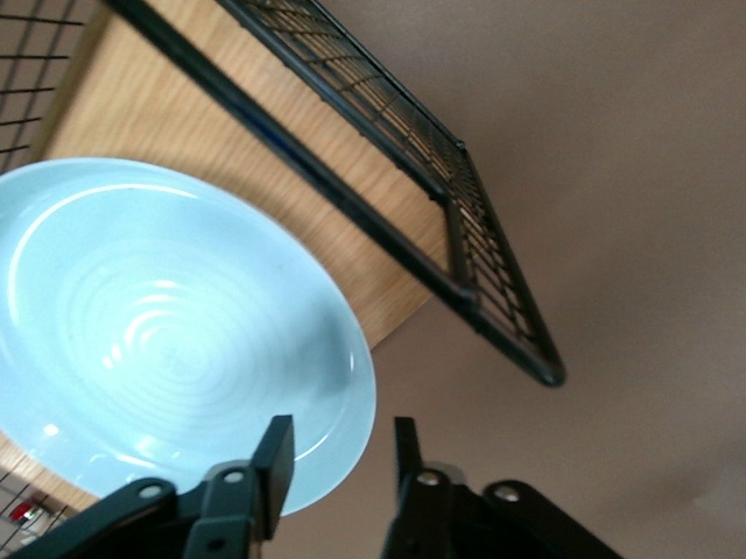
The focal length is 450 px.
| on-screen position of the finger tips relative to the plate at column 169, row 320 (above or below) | Below. |
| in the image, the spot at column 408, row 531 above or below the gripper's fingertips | Below. |
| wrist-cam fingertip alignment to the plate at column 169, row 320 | Left by 8.1 cm; up by 3.8 cm. |
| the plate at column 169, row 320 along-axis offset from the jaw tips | 4.1 cm. |
